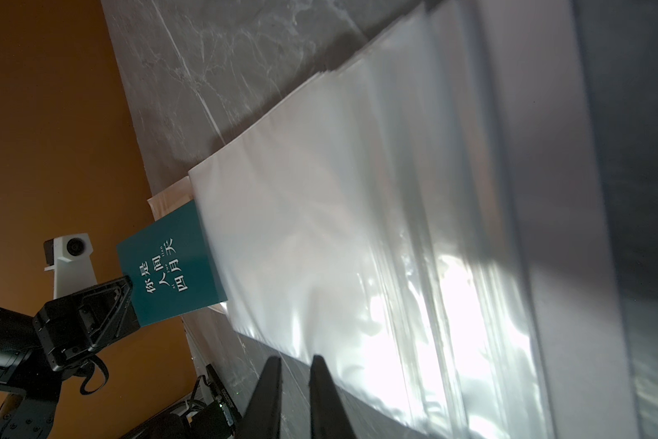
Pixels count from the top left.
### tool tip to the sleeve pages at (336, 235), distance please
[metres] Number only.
0.058

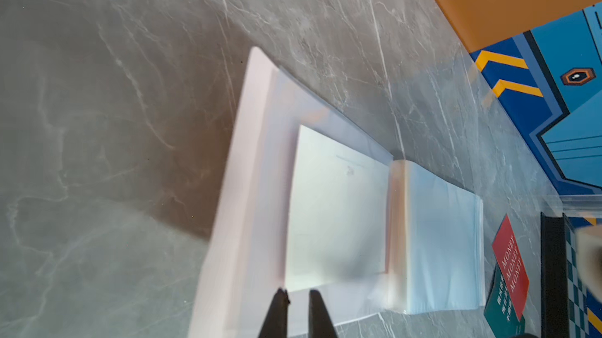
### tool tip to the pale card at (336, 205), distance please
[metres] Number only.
0.163

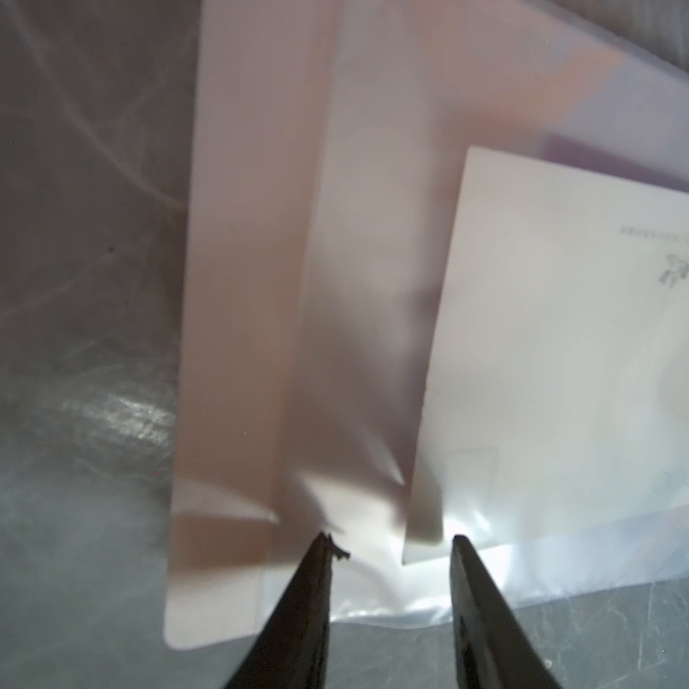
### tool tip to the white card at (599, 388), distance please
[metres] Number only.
0.071

